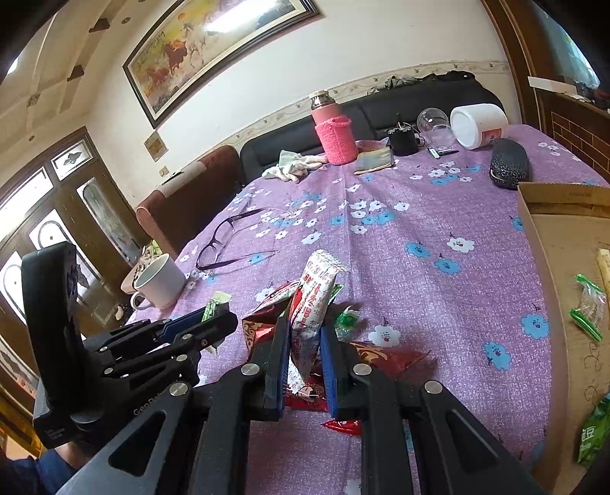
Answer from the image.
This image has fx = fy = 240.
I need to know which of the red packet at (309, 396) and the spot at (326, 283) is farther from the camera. the red packet at (309, 396)
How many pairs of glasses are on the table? One
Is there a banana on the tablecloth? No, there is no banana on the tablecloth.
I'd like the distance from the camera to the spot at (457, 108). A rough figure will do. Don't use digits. twenty-nine centimetres
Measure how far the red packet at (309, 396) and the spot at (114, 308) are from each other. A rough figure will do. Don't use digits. three hundred thirty-nine centimetres
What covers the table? A purple floral tablecloth
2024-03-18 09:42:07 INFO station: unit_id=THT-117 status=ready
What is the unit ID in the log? THT-117
